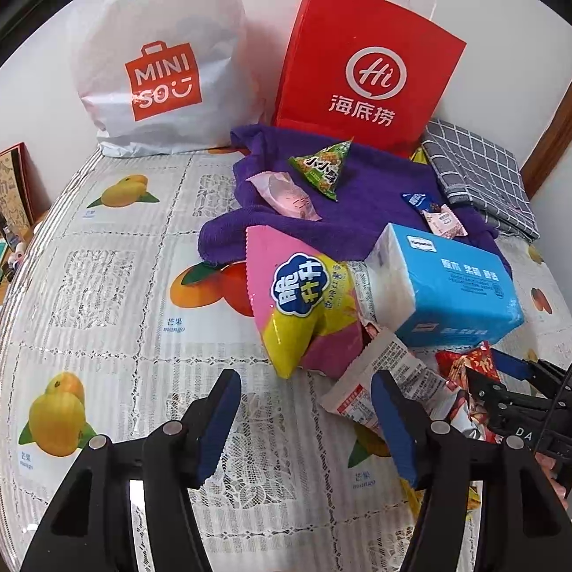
1. Based on the photo, is the tall pink-and-yellow foil snack bag at (302, 292) too wide to grip with fingers that open to 100 mm? Yes or no?
no
2. Using the tall pink-and-yellow foil snack bag at (302, 292) as the origin, is the purple towel at (375, 177) up or down along the image's vertical axis?
up
3. Measured from the camera, is the red paper shopping bag at (385, 94) farther or closer than the tall pink-and-yellow foil snack bag at (302, 292)?
farther
4. In image coordinates, must the tall pink-and-yellow foil snack bag at (302, 292) move up or down to reach the green snack packet at (321, 167)?
up
